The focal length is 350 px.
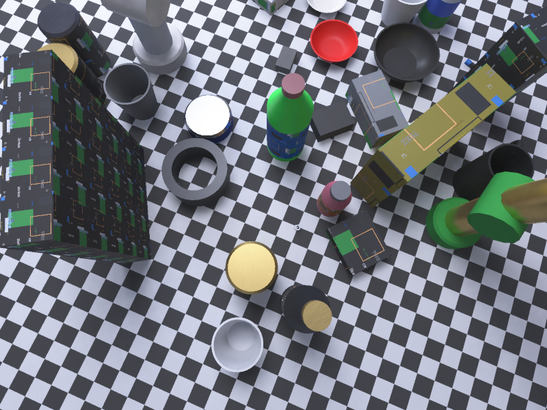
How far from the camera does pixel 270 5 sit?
67.9cm

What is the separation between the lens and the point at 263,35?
694mm

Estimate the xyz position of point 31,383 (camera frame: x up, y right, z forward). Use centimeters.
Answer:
(-28.2, -38.1, 55.1)

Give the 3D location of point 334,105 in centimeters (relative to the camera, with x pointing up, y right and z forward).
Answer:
(18.0, 10.9, 63.2)

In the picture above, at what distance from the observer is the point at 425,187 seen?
63.3 cm

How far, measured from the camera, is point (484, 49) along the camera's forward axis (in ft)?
2.287

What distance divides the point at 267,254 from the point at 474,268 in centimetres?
37.5

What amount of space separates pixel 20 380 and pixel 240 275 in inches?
15.83

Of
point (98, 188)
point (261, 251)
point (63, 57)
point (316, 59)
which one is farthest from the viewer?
point (316, 59)

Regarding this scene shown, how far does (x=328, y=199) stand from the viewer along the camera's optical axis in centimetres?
54.6

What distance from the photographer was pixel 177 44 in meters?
0.647

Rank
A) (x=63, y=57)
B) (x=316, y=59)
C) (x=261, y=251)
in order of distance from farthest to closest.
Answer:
(x=316, y=59), (x=63, y=57), (x=261, y=251)

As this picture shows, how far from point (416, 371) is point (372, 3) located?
69.8cm

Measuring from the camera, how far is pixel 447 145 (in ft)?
1.559

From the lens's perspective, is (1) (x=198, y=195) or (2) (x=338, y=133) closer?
(1) (x=198, y=195)

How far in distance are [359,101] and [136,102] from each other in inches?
14.96

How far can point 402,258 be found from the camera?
0.604 m

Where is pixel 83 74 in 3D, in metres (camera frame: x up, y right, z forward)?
(0.214, -0.312, 0.575)

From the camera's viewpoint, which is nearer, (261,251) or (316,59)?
(261,251)

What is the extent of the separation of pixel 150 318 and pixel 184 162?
272mm

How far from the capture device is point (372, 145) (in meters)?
0.632

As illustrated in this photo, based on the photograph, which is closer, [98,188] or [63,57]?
[98,188]

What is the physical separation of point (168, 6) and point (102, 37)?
0.672 ft
